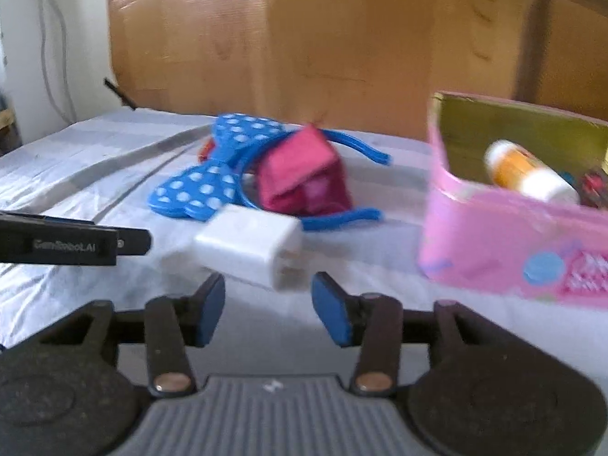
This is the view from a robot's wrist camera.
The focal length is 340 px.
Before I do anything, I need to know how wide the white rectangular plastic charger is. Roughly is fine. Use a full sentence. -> The width of the white rectangular plastic charger is 63 mm.
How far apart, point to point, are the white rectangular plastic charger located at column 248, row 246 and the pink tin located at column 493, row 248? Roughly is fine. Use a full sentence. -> The estimated distance from the pink tin to the white rectangular plastic charger is 147 mm.
